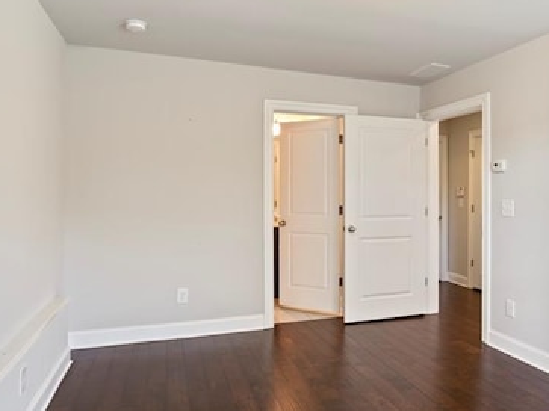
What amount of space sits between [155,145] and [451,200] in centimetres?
422

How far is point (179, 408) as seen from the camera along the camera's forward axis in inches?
108

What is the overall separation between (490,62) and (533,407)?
8.43 ft

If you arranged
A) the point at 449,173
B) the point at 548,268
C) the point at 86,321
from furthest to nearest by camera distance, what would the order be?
the point at 449,173 → the point at 86,321 → the point at 548,268

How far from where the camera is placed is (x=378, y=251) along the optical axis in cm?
443

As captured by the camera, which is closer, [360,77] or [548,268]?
[548,268]

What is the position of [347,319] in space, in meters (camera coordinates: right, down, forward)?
(0.69, 1.08, 4.32)

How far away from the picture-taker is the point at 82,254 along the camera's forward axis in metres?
3.90

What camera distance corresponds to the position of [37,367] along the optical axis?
2.73m

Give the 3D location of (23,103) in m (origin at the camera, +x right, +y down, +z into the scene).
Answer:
(-1.31, -0.54, 2.74)

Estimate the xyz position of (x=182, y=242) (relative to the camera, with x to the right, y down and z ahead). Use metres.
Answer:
(-0.75, 0.31, 4.08)

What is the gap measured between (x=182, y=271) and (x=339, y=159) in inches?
70.0

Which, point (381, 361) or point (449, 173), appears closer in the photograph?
point (381, 361)

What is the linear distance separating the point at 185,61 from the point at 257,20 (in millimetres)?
1188

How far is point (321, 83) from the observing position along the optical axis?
442 centimetres

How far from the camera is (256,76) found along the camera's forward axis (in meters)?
4.24

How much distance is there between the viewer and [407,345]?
12.0ft

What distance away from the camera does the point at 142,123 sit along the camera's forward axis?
401 centimetres

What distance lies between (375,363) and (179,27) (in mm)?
2694

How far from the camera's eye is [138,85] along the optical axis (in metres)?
4.01

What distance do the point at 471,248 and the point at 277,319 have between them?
117 inches

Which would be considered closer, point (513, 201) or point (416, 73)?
point (513, 201)

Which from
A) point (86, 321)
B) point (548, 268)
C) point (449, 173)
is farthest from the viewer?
point (449, 173)
